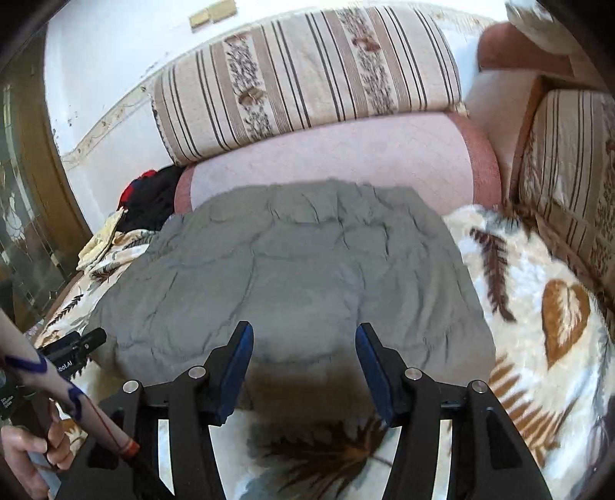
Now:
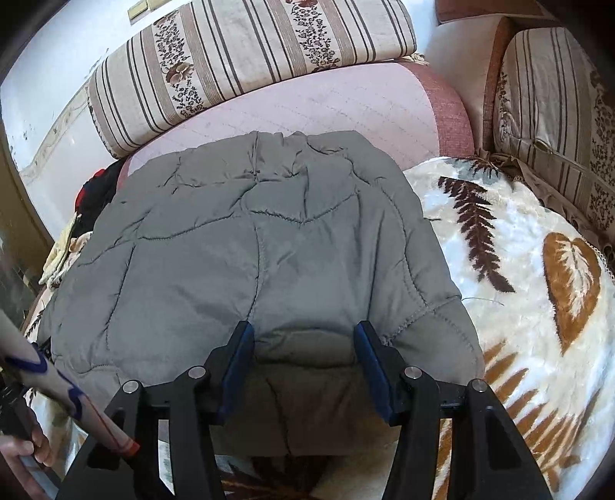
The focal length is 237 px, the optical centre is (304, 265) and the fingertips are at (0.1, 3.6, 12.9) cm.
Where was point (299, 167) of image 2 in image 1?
[372, 218]
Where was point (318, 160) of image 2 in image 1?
[386, 212]
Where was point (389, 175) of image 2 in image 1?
[440, 231]
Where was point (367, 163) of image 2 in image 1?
[426, 221]
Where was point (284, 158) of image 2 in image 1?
[361, 210]
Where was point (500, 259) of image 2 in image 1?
[509, 297]
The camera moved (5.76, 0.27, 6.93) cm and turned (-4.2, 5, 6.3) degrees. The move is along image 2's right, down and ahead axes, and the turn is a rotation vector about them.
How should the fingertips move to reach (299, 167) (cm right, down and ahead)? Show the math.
Match in image 1: (372, 218)
Lens distortion: too large to triangulate
Depth ≈ 19.1 cm
Right of the camera ≈ -0.4 cm
Down from the camera ≈ -8.4 cm
From the fingertips = (right, down, depth) - fingertips = (-0.4, -8.4, 19.1) - (0.1, 3.6, 12.9) = (-0.5, -12.0, 6.2) cm
Would the fingertips close on that exact spot? no
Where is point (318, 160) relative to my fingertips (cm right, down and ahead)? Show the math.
Match in image 1: (386, 212)
Lens distortion: too large to triangulate
Depth ≈ 19.1 cm
Right of the camera ≈ 1.2 cm
Down from the camera ≈ -9.1 cm
From the fingertips = (right, down, depth) - fingertips = (1.2, -9.1, 19.1) - (0.1, 3.6, 12.9) = (1.1, -12.7, 6.2) cm
Would the fingertips close on that exact spot? no
